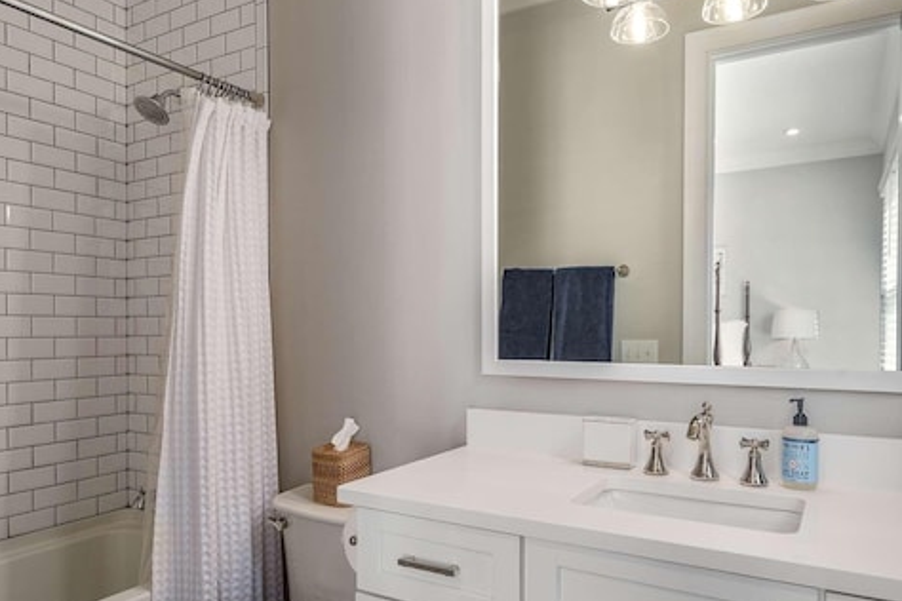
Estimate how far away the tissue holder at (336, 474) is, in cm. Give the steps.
Edge pixels: (330, 443), (330, 506)
Physical size ~ 18.3 cm
Apparent size = 506 - 443 = 63 px
Focal length ~ 630 px
Depth = focal length * physical size / apparent size = 630 * 18.3 / 63 = 183.0 cm
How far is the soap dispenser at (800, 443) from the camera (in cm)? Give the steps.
Edge pixels: (800, 396), (800, 489)
Physical size ~ 18.6 cm
Apparent size = 489 - 396 = 93 px
Depth = focal length * physical size / apparent size = 630 * 18.6 / 93 = 126.0 cm
